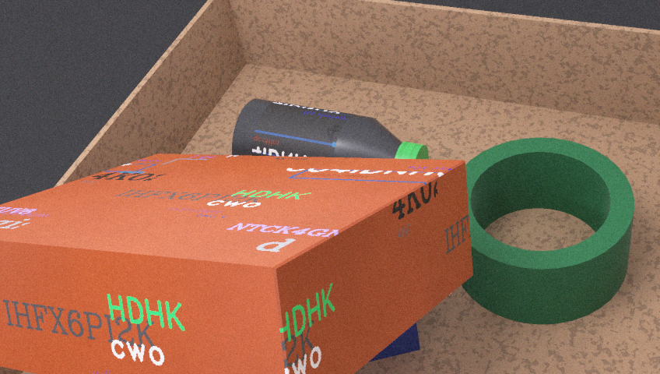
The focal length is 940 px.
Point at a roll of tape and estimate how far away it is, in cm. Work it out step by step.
Location: (556, 188)
Edges: (545, 323), (551, 138)
Apparent span = √((551 − 545)² + (323 − 138)²) = 185 px
Actual span ≈ 11.0 cm
Distance from the camera = focal length × actual span / apparent span = 940 × 11.0 / 185 = 55.9 cm
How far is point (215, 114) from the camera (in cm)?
69.2
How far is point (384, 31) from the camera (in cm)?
65.2
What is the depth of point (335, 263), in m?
0.345
